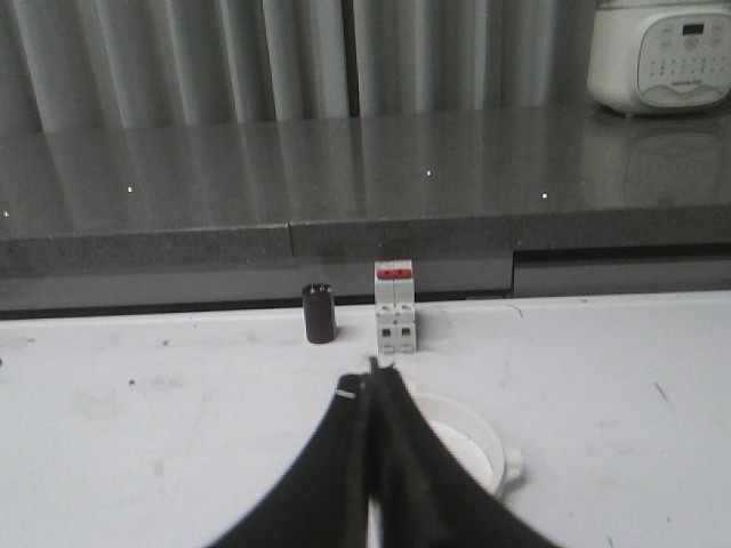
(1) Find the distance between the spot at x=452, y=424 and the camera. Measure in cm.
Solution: Seen from the camera, the spot at x=452, y=424 lies at a depth of 41.9 centimetres.
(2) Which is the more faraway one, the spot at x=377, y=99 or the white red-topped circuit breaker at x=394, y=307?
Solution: Of the two, the spot at x=377, y=99 and the white red-topped circuit breaker at x=394, y=307, the farther is the spot at x=377, y=99.
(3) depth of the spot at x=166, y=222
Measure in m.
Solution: Measured from the camera, the spot at x=166, y=222 is 0.597 metres away.
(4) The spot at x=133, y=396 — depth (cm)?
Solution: Measured from the camera, the spot at x=133, y=396 is 48.1 centimetres away.
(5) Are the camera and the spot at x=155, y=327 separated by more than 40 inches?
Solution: No
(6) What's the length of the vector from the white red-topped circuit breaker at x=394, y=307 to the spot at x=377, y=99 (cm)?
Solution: Between the white red-topped circuit breaker at x=394, y=307 and the spot at x=377, y=99, the distance is 73.6 centimetres.
